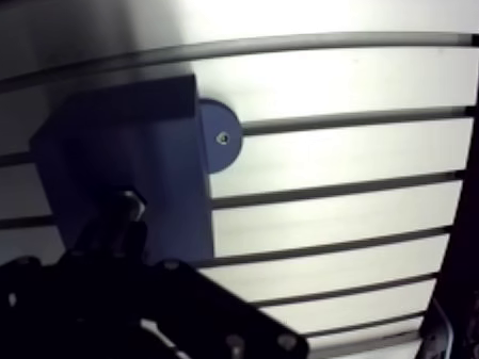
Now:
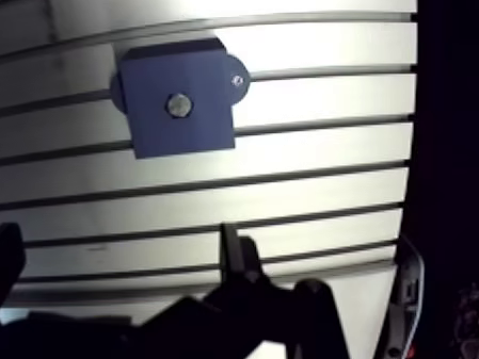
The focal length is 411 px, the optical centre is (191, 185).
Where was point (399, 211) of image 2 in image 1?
[432, 281]
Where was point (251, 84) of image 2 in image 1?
[244, 140]
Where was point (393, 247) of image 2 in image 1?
[419, 319]
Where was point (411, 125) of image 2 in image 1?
[459, 184]
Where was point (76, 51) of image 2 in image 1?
[1, 97]
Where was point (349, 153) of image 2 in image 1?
[375, 223]
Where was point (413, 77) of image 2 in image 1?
[469, 123]
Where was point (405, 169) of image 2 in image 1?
[446, 236]
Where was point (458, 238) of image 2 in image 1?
[474, 239]
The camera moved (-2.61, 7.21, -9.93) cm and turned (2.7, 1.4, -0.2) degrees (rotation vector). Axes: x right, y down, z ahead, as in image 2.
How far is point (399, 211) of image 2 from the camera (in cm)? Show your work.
Match in image 1: (432, 281)
Lens distortion: too large to triangulate
Estimated depth ~ 40.9 cm
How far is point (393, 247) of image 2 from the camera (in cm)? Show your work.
Match in image 1: (419, 319)
Lens distortion: too large to triangulate
Estimated depth ~ 43.2 cm
